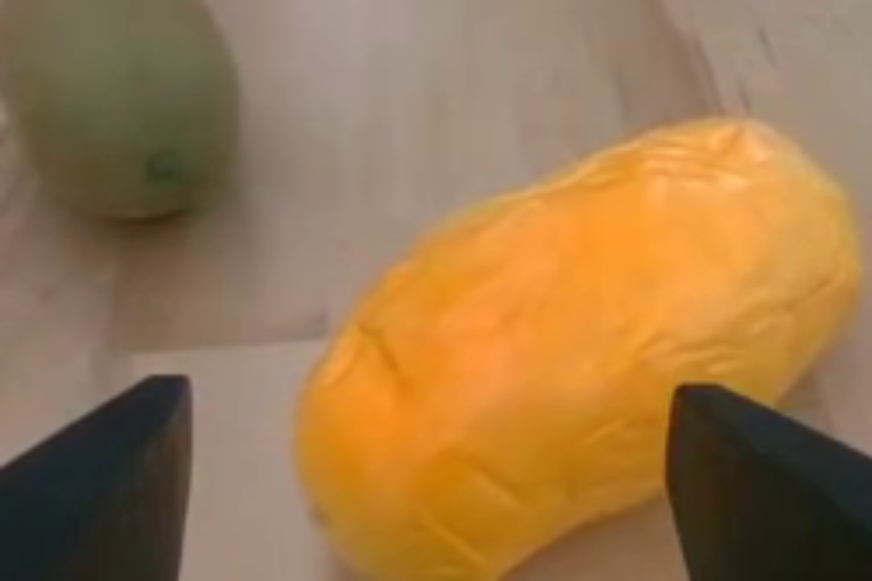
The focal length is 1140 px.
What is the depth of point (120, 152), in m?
0.231
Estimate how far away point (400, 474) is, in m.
0.160
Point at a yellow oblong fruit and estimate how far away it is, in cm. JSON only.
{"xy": [583, 397], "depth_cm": 16.3}
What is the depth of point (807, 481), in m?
0.081
